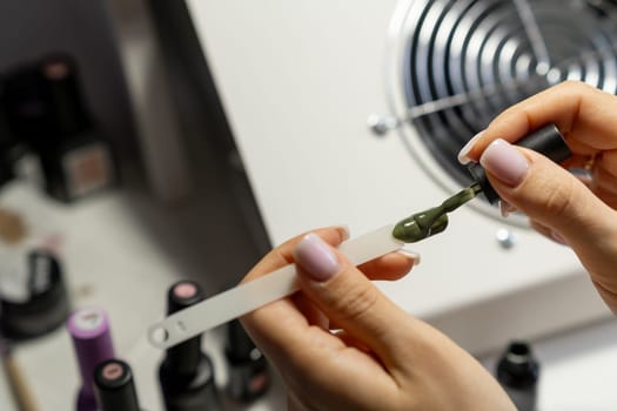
Prompt: How much extra distance from the camera does point (81, 243) have compared with point (460, 126) (m)? Answer in a sentence.
Response: In this image, point (81, 243) is behind point (460, 126) by roughly 0.112 m.

Prompt: How much distance lies between point (142, 110) and the nail polish bottle at (72, 136), point to point (m)? Answer in a sentence.
Response: The vector from point (142, 110) to the nail polish bottle at (72, 136) has a length of 0.043 m.

Prompt: Determine whether the nail polish bottle at (72, 136) is located at a distance greater than 1 m from the camera. Write 1 for yes and 0 for no.
Response: 0

Prompt: Between point (460, 126) and point (81, 243), how far is it (m)? Answer in a sentence.
Response: Measured point to point, point (81, 243) and point (460, 126) are 0.226 m apart.

Prompt: Checking: how far is point (142, 110) from my camera right now (m)? Answer in a sentence.
Response: By my estimate, point (142, 110) is 0.731 m from the camera.

